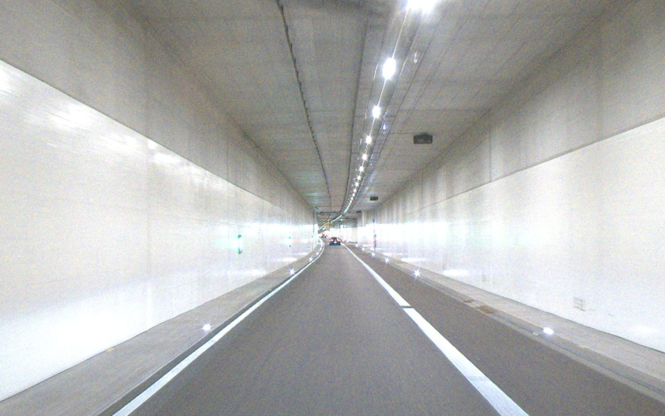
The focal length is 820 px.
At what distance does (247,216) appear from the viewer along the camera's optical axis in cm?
2815

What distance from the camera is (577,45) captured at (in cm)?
1508

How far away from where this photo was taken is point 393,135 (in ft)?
94.2

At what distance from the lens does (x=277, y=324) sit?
14.9 m

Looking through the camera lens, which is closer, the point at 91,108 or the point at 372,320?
the point at 91,108

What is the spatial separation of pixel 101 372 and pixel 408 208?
1710 inches

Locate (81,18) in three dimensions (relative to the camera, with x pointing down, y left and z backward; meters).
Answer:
(-2.20, 3.06, -10.18)

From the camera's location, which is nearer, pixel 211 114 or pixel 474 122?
pixel 211 114

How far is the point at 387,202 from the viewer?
243 feet

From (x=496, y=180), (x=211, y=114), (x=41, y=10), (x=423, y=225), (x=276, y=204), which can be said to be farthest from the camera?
(x=423, y=225)

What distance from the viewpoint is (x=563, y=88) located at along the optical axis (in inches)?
627

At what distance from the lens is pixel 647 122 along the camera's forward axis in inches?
460

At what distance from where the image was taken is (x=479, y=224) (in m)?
25.6

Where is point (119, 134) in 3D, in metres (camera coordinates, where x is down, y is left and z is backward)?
(-0.99, 3.04, -11.83)

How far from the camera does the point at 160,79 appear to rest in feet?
47.9

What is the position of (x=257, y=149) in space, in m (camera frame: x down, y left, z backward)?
(-2.12, 2.87, -31.73)

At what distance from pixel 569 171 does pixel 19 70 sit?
1059cm

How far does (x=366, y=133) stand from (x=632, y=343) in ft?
56.2

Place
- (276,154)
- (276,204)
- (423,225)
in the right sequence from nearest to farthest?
1. (276,154)
2. (276,204)
3. (423,225)

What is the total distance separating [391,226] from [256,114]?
46.2 metres

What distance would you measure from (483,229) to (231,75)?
987 cm

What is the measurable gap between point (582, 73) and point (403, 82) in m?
4.77
